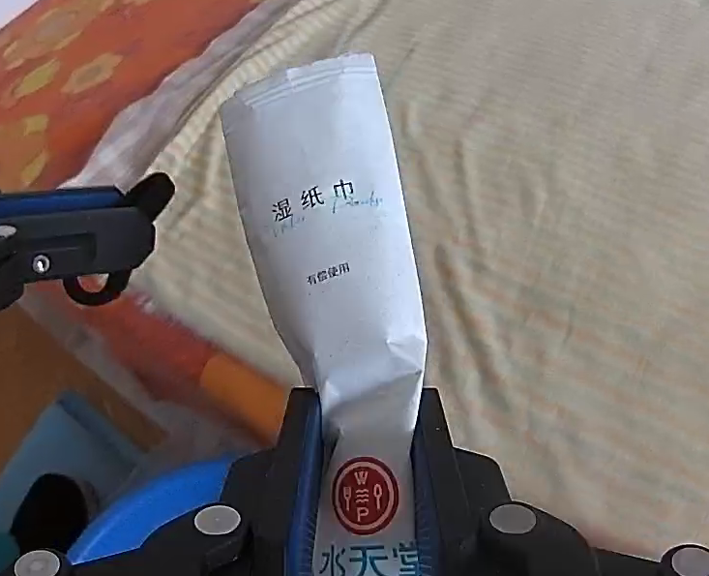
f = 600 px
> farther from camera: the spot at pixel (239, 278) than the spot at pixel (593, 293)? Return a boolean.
true
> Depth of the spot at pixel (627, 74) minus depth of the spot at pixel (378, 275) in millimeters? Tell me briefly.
221 mm more distance.
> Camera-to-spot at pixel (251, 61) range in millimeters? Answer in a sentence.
It's 405 mm away.
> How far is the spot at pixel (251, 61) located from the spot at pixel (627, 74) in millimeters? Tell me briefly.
About 263 mm apart.
